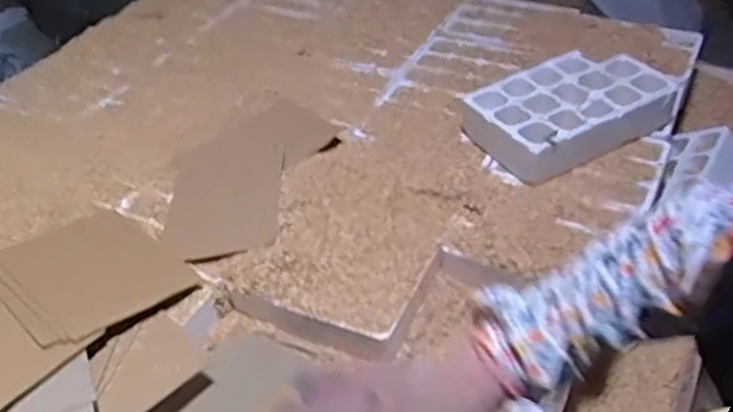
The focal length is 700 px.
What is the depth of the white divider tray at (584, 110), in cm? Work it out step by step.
Endpoints: (494, 160), (680, 78)
Real size ≈ 31.9 cm
Size in the image = √((680 - 494)² + (160 - 78)²) = 203 px
Depth = focal length · real size / size in the image = 700 · 31.9 / 203 = 110.0 cm
